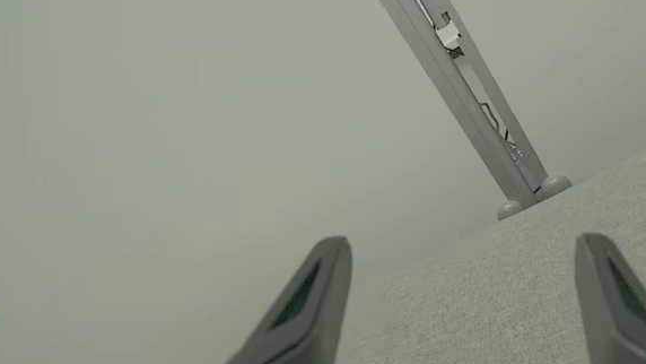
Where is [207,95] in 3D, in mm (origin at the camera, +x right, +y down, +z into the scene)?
(-147, -113, 795)

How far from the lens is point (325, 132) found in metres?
0.776

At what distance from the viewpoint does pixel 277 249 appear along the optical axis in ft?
2.888

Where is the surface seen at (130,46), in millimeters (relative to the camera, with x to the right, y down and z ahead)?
(-238, -171, 791)

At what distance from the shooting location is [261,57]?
752mm

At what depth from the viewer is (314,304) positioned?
0.294ft

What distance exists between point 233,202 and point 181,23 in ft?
0.831

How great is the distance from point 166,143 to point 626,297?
80.7 centimetres

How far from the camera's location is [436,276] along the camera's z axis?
1.490 ft

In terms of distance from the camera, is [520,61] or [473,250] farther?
[520,61]

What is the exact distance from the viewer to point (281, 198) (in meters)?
0.837

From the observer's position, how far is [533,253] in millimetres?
381

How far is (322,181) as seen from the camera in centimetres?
80.9

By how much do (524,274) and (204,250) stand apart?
630mm

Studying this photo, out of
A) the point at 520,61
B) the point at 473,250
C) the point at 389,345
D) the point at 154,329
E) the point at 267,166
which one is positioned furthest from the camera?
the point at 154,329

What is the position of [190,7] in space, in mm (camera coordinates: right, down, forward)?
(-157, -213, 748)

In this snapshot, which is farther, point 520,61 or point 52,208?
point 52,208

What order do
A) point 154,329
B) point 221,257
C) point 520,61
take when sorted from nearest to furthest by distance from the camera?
point 520,61, point 221,257, point 154,329

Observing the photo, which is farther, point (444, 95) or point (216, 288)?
point (216, 288)

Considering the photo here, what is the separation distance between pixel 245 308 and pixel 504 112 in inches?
20.49

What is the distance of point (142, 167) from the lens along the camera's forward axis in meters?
0.872

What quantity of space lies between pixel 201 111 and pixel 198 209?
0.508ft

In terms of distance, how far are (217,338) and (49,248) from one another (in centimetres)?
29.1
